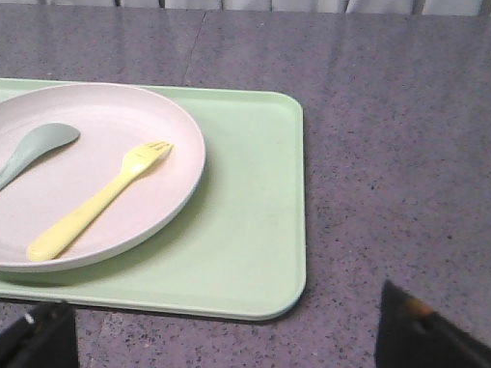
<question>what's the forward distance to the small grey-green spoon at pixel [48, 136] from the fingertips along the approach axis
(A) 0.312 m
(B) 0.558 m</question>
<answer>(A)</answer>
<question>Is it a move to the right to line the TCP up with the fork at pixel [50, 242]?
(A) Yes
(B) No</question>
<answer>(B)</answer>
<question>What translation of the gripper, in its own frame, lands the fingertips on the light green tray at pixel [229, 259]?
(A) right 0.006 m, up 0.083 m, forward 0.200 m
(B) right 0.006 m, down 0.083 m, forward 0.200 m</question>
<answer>(B)</answer>
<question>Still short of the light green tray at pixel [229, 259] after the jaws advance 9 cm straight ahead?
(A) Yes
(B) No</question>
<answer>(A)</answer>
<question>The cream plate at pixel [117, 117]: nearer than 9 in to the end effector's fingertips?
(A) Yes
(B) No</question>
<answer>(B)</answer>
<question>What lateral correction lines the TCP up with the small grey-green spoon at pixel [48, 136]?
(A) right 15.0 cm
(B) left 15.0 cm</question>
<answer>(B)</answer>
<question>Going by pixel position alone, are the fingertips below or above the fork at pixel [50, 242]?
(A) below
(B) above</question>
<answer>(A)</answer>
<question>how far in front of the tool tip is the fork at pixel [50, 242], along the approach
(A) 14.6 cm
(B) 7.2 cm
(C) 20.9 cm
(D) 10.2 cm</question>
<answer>(C)</answer>
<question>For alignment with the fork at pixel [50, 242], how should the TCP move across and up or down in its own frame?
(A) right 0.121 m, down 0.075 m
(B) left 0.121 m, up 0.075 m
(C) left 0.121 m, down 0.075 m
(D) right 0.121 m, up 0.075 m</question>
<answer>(C)</answer>
